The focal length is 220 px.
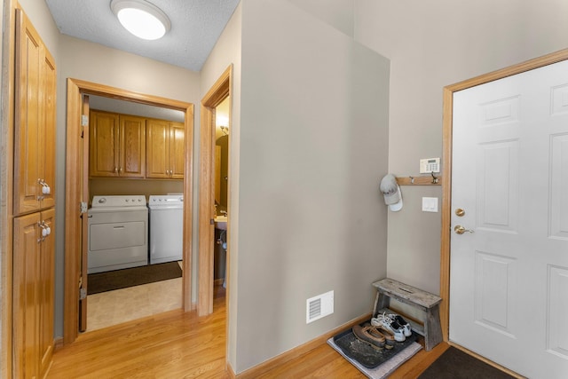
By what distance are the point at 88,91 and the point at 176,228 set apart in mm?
2445

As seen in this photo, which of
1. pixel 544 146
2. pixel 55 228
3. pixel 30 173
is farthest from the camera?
pixel 55 228

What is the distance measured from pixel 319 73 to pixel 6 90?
5.60 feet

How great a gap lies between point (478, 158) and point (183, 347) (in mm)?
2645

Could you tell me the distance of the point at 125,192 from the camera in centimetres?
383

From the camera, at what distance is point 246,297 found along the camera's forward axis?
1.40m

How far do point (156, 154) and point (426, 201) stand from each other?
3899 mm

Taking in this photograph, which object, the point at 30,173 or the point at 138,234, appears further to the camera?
the point at 138,234

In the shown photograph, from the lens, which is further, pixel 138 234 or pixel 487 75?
pixel 138 234

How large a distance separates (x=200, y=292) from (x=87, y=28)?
2362mm

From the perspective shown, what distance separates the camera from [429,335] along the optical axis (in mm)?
1669

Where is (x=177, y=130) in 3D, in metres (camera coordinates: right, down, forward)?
(-1.88, -1.03, 3.91)

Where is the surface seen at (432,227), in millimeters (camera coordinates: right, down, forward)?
(1241, 318, 1852)

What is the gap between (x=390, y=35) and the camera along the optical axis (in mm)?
2082

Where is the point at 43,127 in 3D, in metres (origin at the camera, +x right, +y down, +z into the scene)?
(-1.42, -0.37, 1.31)

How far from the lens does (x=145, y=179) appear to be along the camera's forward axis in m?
3.86

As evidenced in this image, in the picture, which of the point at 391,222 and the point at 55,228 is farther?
the point at 391,222

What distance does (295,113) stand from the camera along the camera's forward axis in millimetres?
1593

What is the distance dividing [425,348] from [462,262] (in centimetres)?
71

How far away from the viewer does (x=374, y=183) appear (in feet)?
6.88

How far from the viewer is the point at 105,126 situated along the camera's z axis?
3.39 meters

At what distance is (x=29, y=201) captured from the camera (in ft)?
3.67

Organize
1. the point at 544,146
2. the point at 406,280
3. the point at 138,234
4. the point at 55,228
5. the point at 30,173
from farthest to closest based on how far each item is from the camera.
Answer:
1. the point at 138,234
2. the point at 406,280
3. the point at 55,228
4. the point at 544,146
5. the point at 30,173
